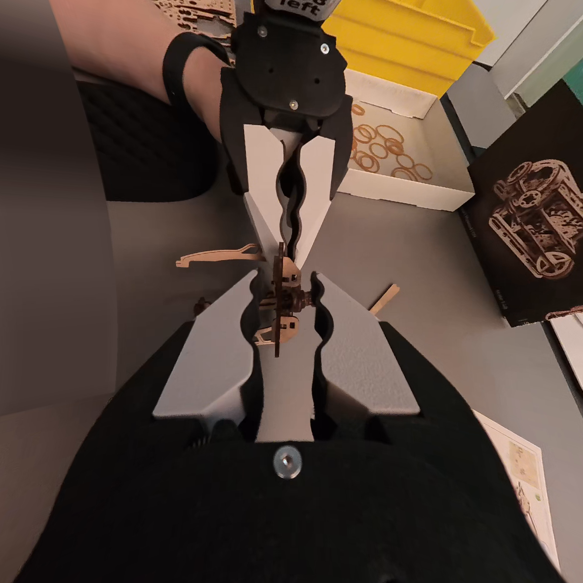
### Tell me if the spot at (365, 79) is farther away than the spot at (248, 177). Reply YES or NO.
YES

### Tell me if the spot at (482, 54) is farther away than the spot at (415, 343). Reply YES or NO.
YES

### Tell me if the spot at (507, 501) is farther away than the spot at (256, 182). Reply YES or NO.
NO

